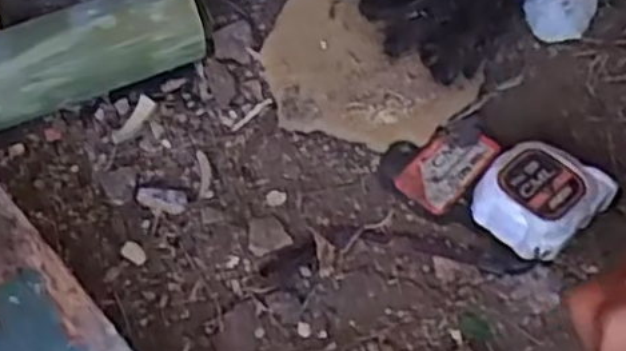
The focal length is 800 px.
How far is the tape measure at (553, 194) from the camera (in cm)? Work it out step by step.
Opposite edges: (573, 156), (504, 244)
Real size ≈ 6.5 cm
Size in the image = √((573 − 504)² + (244 − 156)²) = 112 px
Depth = focal length × real size ÷ size in the image = 800 × 6.5 ÷ 112 = 46.4 cm
